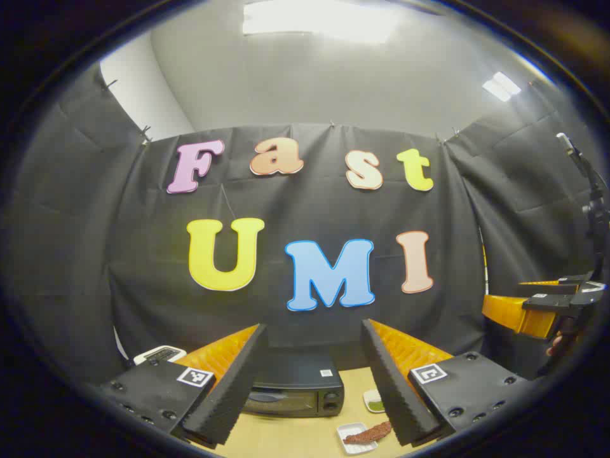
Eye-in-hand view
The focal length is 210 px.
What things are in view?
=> Gripper jaws, black oven, small dishes, colorful letters, dark curtain, ceiling lights
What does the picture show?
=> A fisheye view past two gripper jaws shows a table with a black oven and small dishes, in front of a dark backdrop with colorful letters on it.
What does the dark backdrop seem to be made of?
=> It seems to be made of black fabric.
please estimate depth for the black electric oven at <296, 388>
=> 36.1 cm
